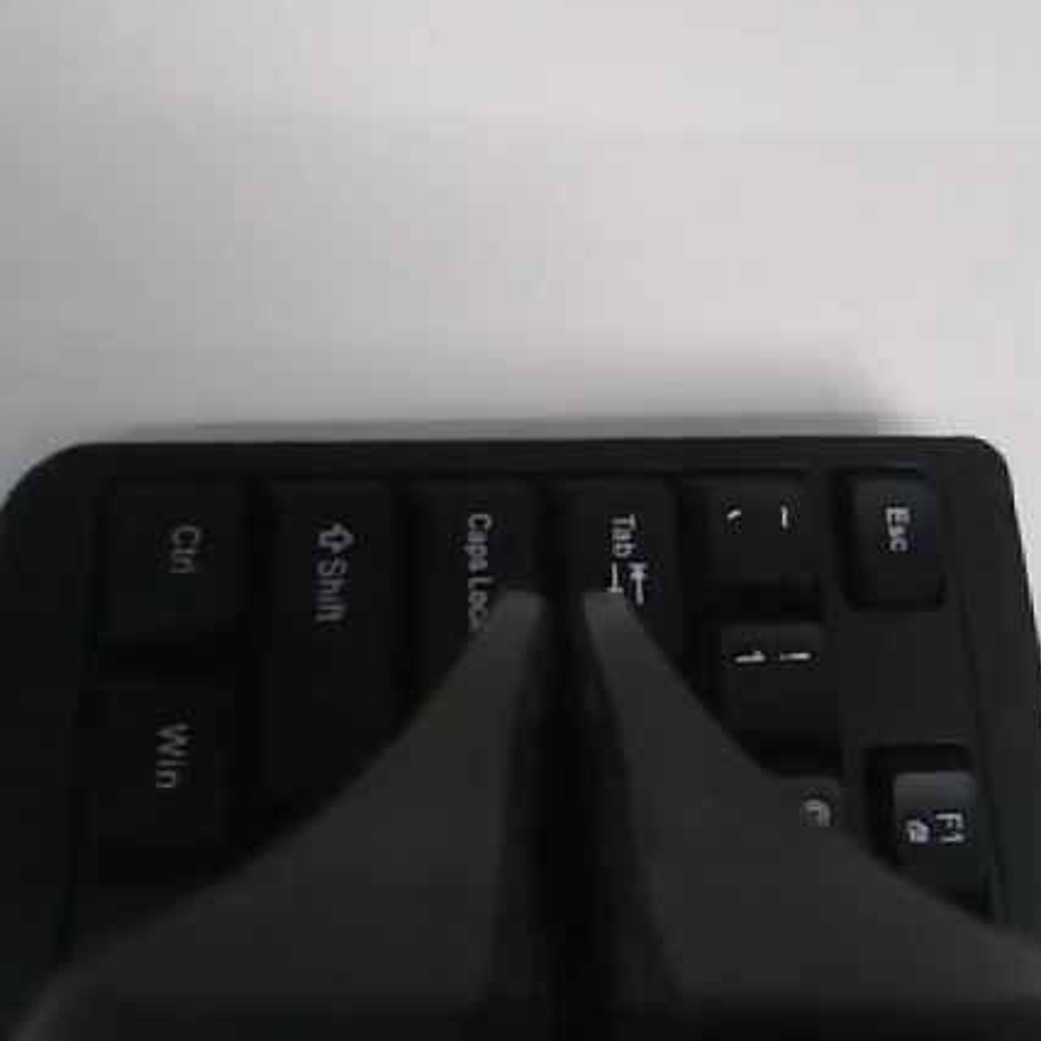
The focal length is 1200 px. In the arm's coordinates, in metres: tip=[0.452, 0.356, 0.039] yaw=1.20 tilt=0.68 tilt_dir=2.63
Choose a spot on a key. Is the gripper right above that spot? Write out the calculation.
Key: at (332, 698)
Going straight down, the gripper lands at: (505, 760)
Error right in the image ≈ -0.024 m
Error up in the image ≈ 0.007 m
Image right, in the arm's axes = (cos(yaw), sin(yaw)) = (cos(1.20), sin(1.20)) = (0.362, 0.932)
Image up, in the arm's axes = (-sin(yaw), cos(yaw)) = (-0.932, 0.362)
Move = error right * image right + error up * image up = -0.024 * (0.362, 0.932) + 0.007 * (-0.932, 0.362) = (-0.015, -0.020) m
Goal = tip + move = (0.452, 0.356) + (-0.015, -0.020) = (0.437, 0.336) m
Length of the move = sqrt((-0.015)^2 + (-0.020)^2) = 0.025 m
Lined up (within 0.02 m)? 0.025 >= 0.02, so no
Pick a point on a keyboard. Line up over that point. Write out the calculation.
Keyboard: at (213, 625)
Going straight down, the gripper lands at: (505, 760)
Error right in the image ≈ -0.039 m
Error up in the image ≈ 0.015 m
Image right, in the arm's axes = (cos(yaw), sin(yaw)) = (cos(1.20), sin(1.20)) = (0.362, 0.932)
Image up, in the arm's axes = (-sin(yaw), cos(yaw)) = (-0.932, 0.362)
Move = error right * image right + error up * image up = -0.039 * (0.362, 0.932) + 0.015 * (-0.932, 0.362) = (-0.028, -0.031) m
Goal = tip + move = (0.452, 0.356) + (-0.028, -0.031) = (0.424, 0.325) m
Length of the move = sqrt((-0.028)^2 + (-0.031)^2) = 0.042 m
Already lined up (within 0.02 m)? 0.042 >= 0.02, so no
